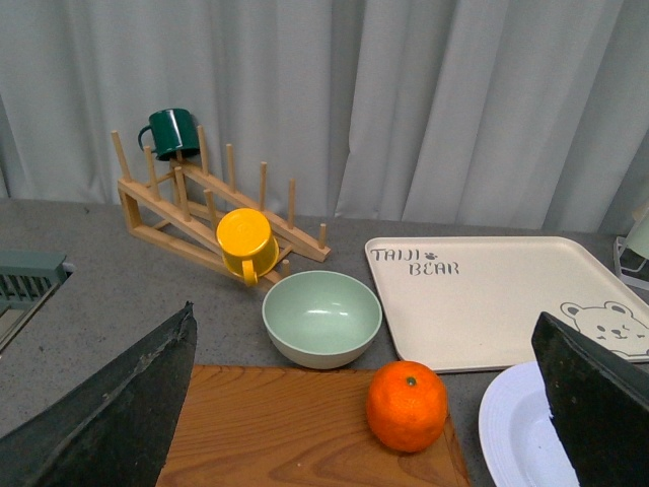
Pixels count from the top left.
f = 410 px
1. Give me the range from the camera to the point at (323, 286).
517mm
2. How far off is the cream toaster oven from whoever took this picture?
The camera can't see the cream toaster oven from here.
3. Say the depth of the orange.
341mm
